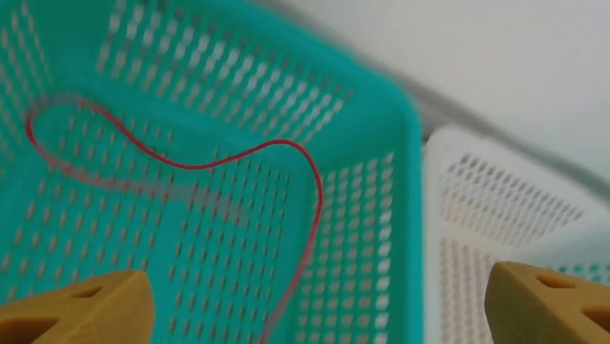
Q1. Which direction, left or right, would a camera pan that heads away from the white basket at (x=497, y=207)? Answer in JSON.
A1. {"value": "left"}

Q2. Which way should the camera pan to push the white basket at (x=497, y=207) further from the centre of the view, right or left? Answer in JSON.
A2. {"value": "left"}

